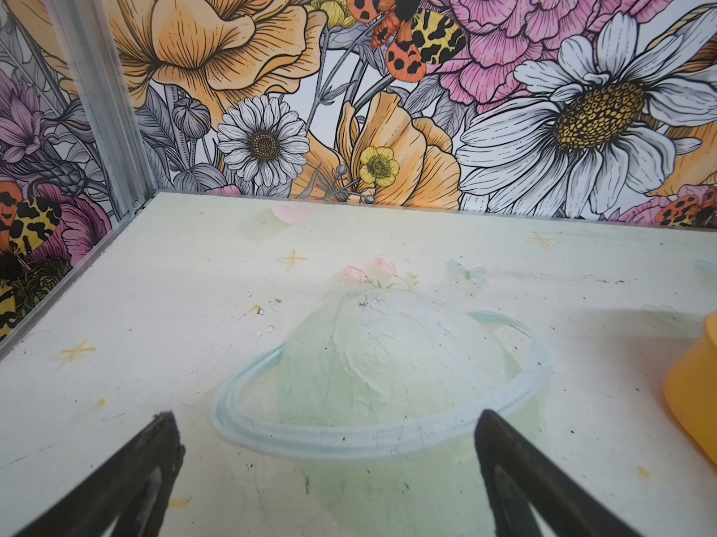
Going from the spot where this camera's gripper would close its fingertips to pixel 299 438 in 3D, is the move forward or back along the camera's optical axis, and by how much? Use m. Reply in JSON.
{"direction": "forward", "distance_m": 0.105}

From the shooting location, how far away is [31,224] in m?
0.286

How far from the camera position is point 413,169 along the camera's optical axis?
0.454m

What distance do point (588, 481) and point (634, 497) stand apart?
0.97 inches

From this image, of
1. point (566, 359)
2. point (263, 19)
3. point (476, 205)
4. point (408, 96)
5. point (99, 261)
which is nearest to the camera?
point (566, 359)

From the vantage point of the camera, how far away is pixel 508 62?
38.3 centimetres

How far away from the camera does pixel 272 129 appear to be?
0.408m

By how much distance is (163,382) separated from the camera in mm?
217

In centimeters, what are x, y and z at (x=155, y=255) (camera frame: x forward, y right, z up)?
(32.0, -23.0, 1.4)

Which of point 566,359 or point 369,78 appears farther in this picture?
point 369,78

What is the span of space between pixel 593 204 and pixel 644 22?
22.1 cm

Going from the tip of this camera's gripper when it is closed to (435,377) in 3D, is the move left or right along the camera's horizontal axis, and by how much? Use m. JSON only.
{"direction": "right", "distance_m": 0.070}

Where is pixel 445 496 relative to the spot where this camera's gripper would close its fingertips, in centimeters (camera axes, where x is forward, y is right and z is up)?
(9.3, 6.0, -7.8)

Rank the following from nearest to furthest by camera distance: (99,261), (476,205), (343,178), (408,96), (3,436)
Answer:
1. (3,436)
2. (99,261)
3. (408,96)
4. (343,178)
5. (476,205)

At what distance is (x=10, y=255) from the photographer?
10.54 inches

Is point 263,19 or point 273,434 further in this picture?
point 263,19

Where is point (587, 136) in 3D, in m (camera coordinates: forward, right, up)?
(0.443, 0.312, 0.171)

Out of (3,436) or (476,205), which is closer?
(3,436)

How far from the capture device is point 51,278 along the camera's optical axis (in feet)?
1.040

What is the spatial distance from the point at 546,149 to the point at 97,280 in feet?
1.905

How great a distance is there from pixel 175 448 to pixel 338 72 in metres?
0.404

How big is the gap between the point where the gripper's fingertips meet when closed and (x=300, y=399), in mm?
136

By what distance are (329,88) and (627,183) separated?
463 mm

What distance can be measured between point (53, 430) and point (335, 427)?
18.7 cm

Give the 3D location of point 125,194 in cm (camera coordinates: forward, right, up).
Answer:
(40.8, -34.2, 10.1)

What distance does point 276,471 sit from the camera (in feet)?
0.607

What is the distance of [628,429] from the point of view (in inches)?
9.41
